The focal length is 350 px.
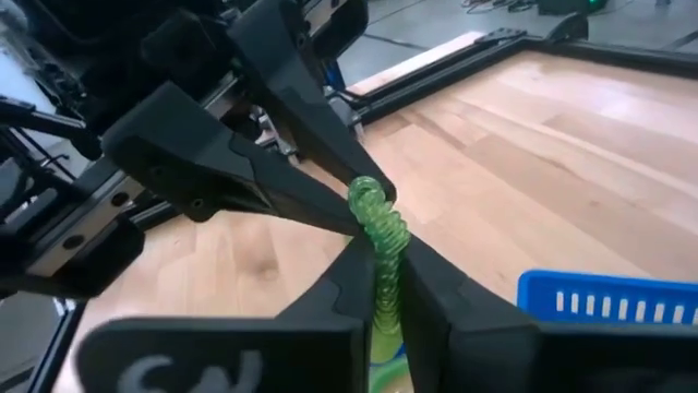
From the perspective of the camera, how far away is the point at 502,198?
1.058 ft

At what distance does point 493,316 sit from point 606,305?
0.558ft

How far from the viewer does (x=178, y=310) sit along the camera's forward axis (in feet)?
1.140

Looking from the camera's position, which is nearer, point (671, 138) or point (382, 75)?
point (671, 138)

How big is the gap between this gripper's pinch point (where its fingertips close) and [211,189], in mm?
68

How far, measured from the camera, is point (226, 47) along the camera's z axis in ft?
0.421

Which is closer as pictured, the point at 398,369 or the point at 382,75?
the point at 398,369

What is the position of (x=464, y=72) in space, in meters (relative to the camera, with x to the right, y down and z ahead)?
(0.182, -0.190, 0.547)

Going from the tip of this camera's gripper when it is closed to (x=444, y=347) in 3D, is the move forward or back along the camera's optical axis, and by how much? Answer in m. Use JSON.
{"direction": "back", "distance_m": 0.047}

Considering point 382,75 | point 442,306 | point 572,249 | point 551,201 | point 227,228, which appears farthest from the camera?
point 382,75

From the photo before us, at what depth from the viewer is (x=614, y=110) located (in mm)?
366

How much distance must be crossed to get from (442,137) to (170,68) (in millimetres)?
366

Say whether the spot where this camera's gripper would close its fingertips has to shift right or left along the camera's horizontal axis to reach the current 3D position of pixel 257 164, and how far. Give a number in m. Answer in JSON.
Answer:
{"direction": "left", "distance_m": 0.040}

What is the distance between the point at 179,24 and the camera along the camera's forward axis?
118 mm

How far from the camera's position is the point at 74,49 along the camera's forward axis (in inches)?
4.30

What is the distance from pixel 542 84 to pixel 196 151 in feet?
1.563

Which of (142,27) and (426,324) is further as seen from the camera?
(142,27)

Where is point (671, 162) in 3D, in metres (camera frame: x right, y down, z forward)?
(0.269, -0.027, 0.290)

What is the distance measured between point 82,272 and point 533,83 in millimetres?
515

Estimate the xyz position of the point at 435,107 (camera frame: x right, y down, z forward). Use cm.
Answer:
(12.7, -12.5, 50.4)

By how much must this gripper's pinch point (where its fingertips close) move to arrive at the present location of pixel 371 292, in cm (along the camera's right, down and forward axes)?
(-0.6, 0.1, -3.7)

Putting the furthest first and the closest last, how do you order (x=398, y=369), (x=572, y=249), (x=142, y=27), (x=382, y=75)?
(x=382, y=75)
(x=572, y=249)
(x=398, y=369)
(x=142, y=27)

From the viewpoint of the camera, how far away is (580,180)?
12.09 inches

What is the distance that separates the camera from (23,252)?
0.385 ft

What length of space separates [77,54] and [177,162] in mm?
44

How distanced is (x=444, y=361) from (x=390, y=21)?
4.655 m

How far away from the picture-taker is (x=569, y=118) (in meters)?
0.382
